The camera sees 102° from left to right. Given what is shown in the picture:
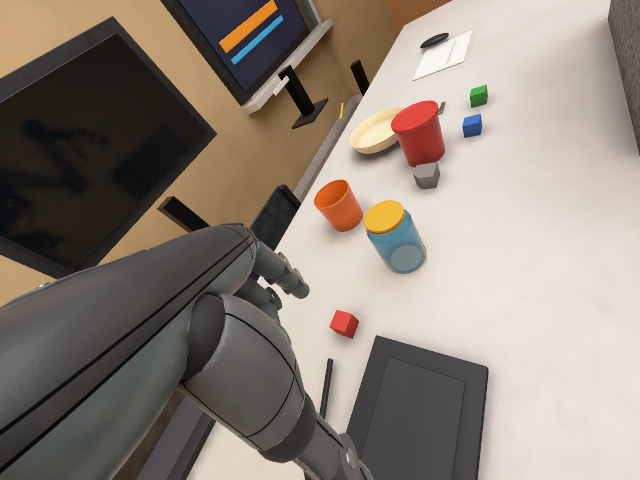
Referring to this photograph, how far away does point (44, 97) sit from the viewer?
572 mm

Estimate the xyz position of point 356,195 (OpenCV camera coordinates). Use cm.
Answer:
(9.6, -11.7, 67.6)

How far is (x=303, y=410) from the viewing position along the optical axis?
0.101m

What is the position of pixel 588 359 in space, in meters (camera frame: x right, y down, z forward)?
(0.293, 0.130, 0.282)

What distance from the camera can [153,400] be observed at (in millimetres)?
59

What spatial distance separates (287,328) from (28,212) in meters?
0.613

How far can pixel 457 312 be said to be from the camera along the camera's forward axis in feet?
1.243

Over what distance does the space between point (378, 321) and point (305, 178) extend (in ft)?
6.959

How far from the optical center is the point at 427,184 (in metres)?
0.549

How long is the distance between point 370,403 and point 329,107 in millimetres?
2843

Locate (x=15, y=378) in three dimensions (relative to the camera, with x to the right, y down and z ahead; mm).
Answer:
(-51, 23, 43)

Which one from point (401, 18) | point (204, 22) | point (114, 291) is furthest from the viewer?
point (401, 18)

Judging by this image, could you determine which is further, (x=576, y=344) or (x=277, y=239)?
(x=277, y=239)

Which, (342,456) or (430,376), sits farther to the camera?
(430,376)

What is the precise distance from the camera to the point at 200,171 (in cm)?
168.2

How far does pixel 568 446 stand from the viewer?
0.253 m

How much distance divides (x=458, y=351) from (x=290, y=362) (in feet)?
1.112

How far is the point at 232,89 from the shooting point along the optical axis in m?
0.939

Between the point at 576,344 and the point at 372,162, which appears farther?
the point at 372,162

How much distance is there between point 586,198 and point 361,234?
36.3 centimetres

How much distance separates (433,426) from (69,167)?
2.859 feet

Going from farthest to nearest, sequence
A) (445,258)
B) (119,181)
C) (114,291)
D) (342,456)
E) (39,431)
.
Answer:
(119,181) > (445,258) > (342,456) > (114,291) > (39,431)

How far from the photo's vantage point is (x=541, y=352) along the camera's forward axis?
0.305m
